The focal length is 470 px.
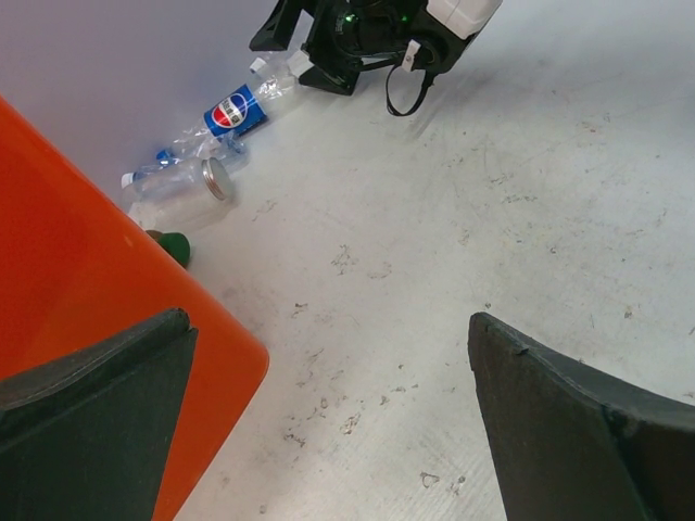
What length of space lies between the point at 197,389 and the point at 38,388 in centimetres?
32.0

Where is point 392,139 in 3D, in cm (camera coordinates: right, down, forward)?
(5.4, -14.6, 56.9)

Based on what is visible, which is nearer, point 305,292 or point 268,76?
point 305,292

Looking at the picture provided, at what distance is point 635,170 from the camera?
0.435 m

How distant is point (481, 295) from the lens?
0.422m

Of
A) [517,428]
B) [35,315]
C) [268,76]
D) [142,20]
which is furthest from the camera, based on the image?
[268,76]

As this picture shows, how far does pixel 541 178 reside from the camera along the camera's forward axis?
0.467 metres

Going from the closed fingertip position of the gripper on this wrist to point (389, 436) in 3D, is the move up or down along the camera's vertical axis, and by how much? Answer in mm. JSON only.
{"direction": "down", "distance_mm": 126}

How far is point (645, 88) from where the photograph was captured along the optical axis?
1.580 feet

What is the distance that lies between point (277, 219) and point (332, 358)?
7.91 inches

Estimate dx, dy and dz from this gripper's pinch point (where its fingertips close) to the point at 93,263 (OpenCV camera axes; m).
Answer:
(-0.143, -0.017, 0.125)

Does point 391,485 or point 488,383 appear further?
point 391,485

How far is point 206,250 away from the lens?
0.578 metres

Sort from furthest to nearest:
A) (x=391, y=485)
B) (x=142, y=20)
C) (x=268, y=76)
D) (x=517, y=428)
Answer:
(x=268, y=76)
(x=142, y=20)
(x=391, y=485)
(x=517, y=428)

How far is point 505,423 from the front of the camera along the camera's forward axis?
113 millimetres

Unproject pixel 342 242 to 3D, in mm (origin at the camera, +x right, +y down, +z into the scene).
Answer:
(-5, -19, 511)

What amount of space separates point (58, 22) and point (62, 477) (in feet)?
2.032

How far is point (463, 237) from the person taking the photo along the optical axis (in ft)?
1.515

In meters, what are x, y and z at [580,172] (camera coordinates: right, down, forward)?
(0.226, -0.085, 0.455)

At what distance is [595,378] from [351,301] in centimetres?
38.0

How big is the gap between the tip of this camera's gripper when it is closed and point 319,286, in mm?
343

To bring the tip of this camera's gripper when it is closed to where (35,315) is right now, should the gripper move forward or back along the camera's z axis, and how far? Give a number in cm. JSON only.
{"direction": "forward", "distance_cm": 10.5}

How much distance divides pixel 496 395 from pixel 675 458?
67 millimetres

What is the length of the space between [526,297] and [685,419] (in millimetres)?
356

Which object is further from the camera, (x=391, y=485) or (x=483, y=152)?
(x=483, y=152)

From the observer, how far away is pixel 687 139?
43.4 cm

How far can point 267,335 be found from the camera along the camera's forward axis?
0.479 meters
